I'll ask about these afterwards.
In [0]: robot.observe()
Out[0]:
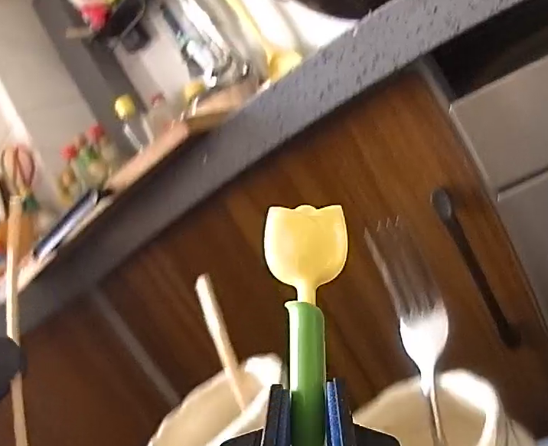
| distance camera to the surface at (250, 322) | 48.9 centimetres |
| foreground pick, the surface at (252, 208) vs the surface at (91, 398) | the surface at (252, 208) |
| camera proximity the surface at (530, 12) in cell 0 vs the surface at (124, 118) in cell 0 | the surface at (530, 12) in cell 0 |
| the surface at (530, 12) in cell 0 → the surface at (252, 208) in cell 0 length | 30.7 centimetres |
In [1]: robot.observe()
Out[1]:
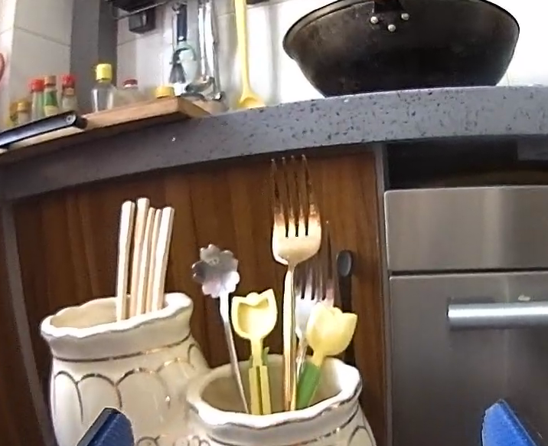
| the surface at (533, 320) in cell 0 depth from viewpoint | 34.8 centimetres |
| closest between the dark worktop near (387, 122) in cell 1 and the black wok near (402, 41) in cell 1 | the dark worktop |
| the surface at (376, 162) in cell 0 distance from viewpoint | 36.9 centimetres |
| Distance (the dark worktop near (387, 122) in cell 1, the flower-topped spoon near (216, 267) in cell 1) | 20.8 centimetres |
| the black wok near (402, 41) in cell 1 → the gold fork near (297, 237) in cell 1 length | 40.3 centimetres |
